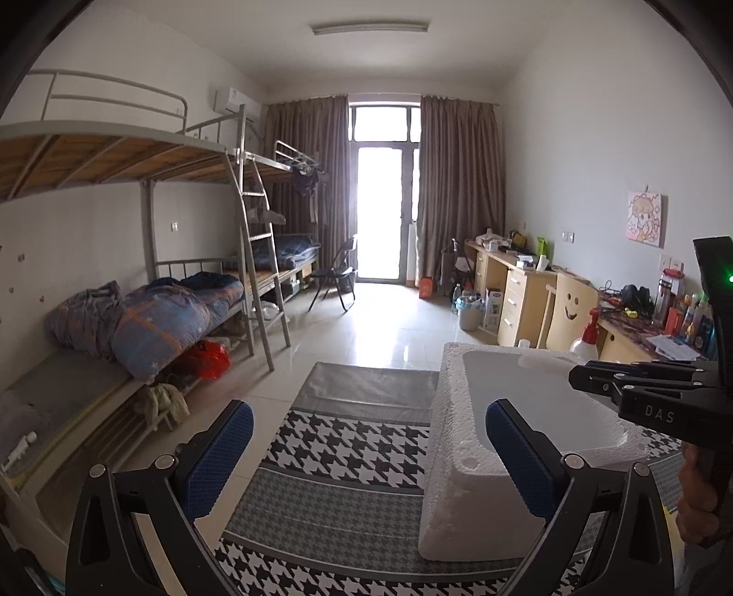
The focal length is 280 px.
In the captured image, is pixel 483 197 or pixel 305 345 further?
pixel 483 197

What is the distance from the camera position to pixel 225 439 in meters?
0.08

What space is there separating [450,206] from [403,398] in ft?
11.46

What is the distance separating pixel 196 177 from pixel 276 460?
274.7 cm

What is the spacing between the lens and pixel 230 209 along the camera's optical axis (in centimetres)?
299.1

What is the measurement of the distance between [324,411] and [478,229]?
3661mm

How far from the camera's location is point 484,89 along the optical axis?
2694mm

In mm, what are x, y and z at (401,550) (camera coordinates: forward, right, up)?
(212, 33, -232)

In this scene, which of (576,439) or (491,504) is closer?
(491,504)

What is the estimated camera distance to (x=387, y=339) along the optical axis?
2.40 meters

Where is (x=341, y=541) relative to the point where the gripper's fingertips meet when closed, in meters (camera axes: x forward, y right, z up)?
(0.091, -0.028, -0.192)

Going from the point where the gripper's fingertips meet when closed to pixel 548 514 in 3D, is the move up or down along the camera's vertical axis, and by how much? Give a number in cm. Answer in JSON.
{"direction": "down", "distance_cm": 2.1}

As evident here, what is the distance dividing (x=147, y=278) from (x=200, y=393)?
1.20m

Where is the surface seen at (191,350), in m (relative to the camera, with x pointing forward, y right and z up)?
(1.546, -1.133, -0.202)

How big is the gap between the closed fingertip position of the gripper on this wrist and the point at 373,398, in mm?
345

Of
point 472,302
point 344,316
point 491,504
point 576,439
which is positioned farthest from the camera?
point 344,316

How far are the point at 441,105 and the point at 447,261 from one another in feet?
7.23

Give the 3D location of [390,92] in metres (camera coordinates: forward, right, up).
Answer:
(2.898, 0.293, 3.053)

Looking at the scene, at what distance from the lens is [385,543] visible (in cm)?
22.2

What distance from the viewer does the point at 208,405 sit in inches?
55.96

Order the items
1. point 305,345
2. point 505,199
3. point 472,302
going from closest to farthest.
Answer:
1. point 305,345
2. point 472,302
3. point 505,199

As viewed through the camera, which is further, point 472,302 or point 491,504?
point 472,302

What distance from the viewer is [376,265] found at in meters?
3.96

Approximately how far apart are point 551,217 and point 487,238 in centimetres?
84.2

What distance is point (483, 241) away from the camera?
2.83 meters

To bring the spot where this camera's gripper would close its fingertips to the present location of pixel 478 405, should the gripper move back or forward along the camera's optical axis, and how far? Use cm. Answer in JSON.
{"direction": "forward", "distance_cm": 15.8}

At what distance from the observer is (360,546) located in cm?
21.7
